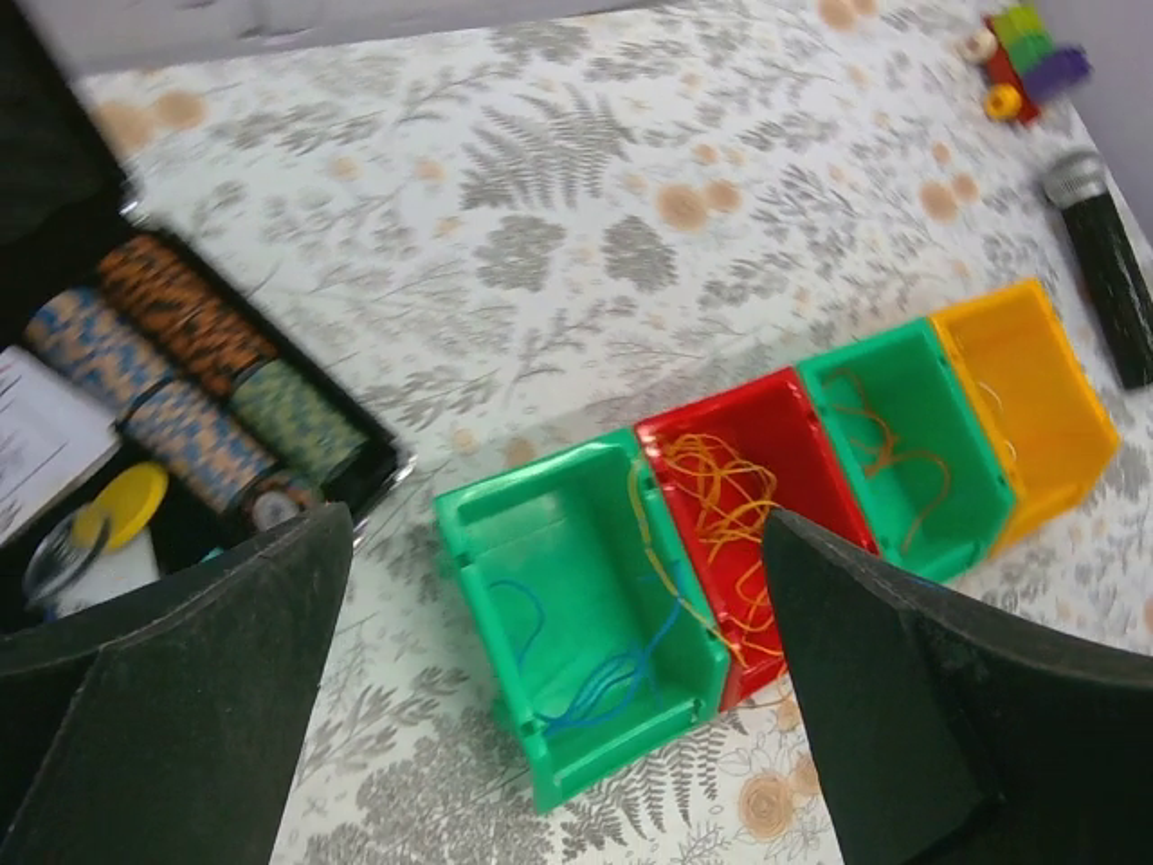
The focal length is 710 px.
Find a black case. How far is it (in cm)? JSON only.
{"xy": [65, 190], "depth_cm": 36.5}
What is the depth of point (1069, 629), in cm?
55.7
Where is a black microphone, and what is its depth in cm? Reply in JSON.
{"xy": [1074, 181], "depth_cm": 63.7}
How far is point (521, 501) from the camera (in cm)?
43.8
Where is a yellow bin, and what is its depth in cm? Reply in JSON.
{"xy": [1051, 431], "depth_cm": 54.3}
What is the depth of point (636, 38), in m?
0.574
